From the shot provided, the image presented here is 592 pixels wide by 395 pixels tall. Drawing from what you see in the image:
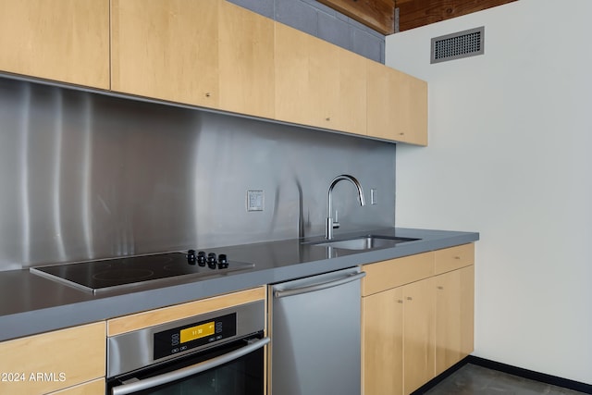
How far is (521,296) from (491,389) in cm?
64

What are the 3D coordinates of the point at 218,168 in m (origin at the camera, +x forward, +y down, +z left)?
(2.22, -0.15, 0.39)

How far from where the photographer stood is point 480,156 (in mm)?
3104

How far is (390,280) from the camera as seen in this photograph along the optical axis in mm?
2254

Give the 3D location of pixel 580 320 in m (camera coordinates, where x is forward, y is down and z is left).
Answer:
(2.70, 0.76, -1.75)

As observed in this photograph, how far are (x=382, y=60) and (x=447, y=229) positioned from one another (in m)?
1.44

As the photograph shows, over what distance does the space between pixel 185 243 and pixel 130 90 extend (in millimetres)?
821

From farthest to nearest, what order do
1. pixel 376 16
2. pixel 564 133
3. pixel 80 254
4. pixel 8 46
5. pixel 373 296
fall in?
1. pixel 376 16
2. pixel 564 133
3. pixel 373 296
4. pixel 80 254
5. pixel 8 46

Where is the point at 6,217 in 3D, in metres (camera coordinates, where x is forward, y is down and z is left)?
(1.53, 0.07, 1.01)

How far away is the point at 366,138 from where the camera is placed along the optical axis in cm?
299

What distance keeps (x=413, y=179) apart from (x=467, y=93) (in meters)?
0.74

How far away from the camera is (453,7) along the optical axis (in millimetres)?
3273

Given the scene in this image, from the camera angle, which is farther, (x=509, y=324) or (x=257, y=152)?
(x=509, y=324)

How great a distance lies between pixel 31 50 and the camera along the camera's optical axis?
1.30 metres

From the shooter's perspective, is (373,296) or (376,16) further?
(376,16)

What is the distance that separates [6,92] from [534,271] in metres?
3.02

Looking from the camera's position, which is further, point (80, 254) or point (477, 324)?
point (477, 324)

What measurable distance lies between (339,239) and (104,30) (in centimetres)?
175

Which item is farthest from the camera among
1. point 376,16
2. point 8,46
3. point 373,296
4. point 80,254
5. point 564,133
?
point 376,16

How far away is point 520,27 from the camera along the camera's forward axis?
115 inches

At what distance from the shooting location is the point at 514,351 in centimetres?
294

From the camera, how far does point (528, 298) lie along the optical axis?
9.47 ft

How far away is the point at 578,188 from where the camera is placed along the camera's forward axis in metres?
2.72
